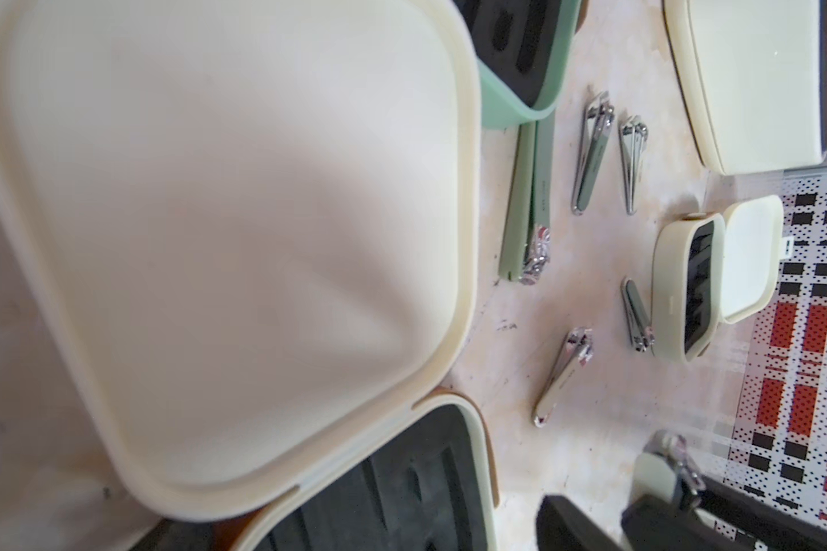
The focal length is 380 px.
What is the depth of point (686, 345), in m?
0.319
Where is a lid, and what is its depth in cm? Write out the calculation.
Pixel: (753, 219)
Endpoints: (749, 314), (755, 199)
Span in the image = √((755 − 749)² + (314 − 199)²) = 115 px
True span ≈ 11.0 cm
Depth = focal length × true span ÷ span in the image = 380 × 11.0 ÷ 115 = 36.3 cm
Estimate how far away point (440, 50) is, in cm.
9.5
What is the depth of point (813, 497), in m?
0.533
